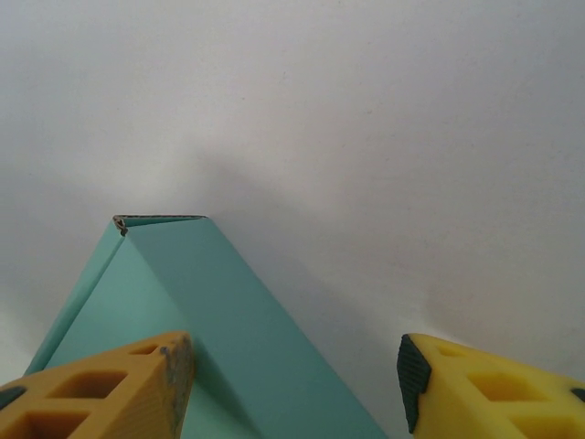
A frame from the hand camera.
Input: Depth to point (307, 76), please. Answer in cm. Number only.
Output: 12.0
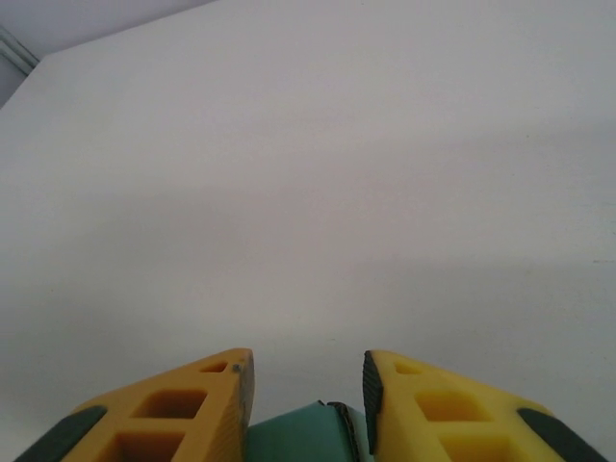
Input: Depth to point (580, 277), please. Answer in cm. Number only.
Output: 17.2
